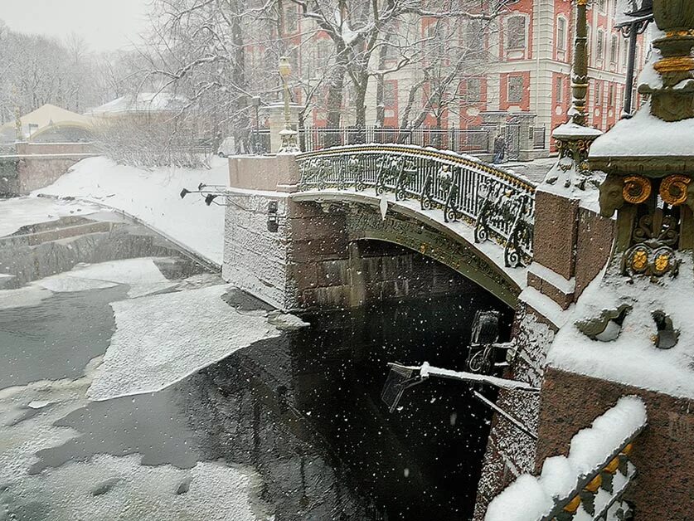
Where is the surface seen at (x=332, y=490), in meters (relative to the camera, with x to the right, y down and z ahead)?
(-0.24, 3.66, 9.76)

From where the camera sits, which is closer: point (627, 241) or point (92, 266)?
point (627, 241)

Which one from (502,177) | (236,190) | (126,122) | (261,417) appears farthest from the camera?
(126,122)

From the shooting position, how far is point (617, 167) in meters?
2.37

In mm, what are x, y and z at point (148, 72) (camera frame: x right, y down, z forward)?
(-8668, -8222, 27096)

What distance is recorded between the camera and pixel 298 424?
11906mm

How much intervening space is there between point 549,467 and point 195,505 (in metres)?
8.36

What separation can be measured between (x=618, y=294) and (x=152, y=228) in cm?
3360

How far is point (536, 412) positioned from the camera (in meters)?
5.90

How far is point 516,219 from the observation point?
737 cm

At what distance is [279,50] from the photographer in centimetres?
2595

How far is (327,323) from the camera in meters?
17.2

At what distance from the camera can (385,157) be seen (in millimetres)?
12819

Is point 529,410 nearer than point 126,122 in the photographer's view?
Yes

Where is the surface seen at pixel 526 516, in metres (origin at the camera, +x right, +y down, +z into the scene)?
(0.53, 0.75, 1.79)

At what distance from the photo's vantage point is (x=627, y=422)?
7.03ft

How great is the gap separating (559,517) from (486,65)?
2821cm

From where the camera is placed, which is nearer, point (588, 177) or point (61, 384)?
point (588, 177)

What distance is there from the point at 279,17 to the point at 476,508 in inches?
912

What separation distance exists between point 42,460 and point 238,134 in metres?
22.3

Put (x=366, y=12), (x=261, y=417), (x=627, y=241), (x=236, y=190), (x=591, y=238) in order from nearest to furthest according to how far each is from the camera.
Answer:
(x=627, y=241), (x=591, y=238), (x=261, y=417), (x=236, y=190), (x=366, y=12)

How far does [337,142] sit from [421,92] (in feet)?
31.9

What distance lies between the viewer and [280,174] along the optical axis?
709 inches
